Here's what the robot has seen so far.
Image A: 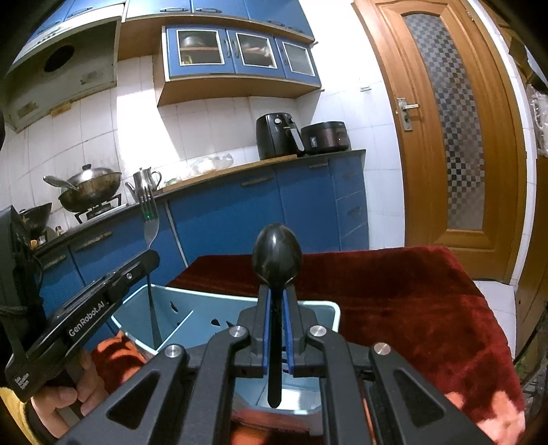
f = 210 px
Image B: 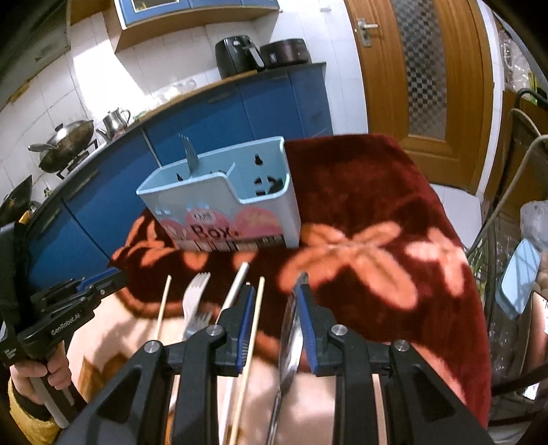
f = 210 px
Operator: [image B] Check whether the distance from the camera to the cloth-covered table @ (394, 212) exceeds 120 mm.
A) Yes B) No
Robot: A
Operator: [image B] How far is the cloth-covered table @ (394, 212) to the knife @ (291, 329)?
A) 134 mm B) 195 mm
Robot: B
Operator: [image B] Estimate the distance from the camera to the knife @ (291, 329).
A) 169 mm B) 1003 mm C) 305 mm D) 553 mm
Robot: A
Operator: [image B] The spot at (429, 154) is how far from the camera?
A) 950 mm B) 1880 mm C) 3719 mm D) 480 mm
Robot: A
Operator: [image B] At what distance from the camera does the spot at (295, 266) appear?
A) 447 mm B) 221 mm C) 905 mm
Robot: B
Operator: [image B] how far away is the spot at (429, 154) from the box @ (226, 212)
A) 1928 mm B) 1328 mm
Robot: B
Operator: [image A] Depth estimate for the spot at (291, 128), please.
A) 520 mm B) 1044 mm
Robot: B
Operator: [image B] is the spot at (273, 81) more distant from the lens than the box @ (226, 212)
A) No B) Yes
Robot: B
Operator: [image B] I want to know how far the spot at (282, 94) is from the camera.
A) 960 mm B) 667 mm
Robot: A
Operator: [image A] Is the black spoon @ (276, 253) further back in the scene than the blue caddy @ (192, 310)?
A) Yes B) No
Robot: B
